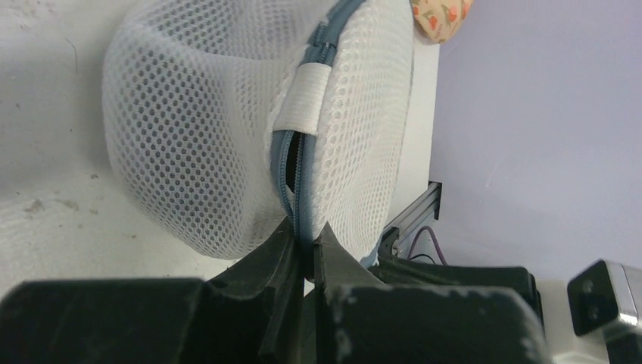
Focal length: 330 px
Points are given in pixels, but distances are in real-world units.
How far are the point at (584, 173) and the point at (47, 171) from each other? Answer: approx 71.1 cm
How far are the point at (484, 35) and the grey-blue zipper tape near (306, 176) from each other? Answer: approx 60.0 cm
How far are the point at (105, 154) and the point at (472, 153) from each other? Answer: approx 63.9 cm
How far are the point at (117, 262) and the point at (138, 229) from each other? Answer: approx 2.5 cm
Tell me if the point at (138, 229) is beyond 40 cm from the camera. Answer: No
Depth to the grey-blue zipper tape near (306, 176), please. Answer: The depth is 12.2 cm.
